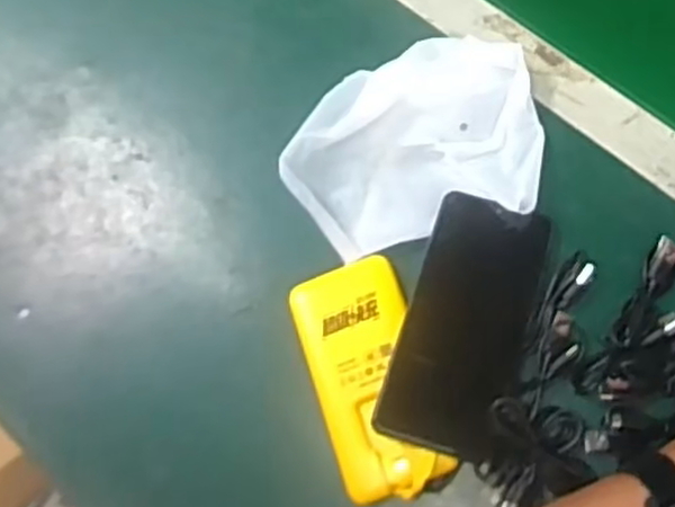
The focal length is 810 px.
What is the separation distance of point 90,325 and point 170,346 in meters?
0.055

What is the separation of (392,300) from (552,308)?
10.1 centimetres

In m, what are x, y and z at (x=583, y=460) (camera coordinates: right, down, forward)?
(0.144, 0.121, 0.472)

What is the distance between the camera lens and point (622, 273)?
1.626 feet

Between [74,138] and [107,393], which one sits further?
[74,138]

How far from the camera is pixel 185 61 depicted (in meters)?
0.612

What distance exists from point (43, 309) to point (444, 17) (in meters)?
0.338

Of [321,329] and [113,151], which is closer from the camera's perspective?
[321,329]

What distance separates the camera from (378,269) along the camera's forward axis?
1.721 feet

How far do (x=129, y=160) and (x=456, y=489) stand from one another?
12.47 inches

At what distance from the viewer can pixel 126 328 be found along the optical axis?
0.562 meters

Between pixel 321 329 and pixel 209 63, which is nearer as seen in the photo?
pixel 321 329

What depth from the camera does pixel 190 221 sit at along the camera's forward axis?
22.54 inches

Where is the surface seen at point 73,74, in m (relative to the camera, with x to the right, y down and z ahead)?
(-0.192, -0.133, 0.624)

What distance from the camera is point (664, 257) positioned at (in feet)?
1.575

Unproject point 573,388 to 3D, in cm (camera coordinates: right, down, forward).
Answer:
(14.3, 8.1, 48.4)

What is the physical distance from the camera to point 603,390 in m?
0.478

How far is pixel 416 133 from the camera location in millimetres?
532

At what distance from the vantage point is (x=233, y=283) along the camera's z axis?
55.7cm

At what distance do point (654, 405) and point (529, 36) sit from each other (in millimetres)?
261

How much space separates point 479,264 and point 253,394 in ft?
0.545
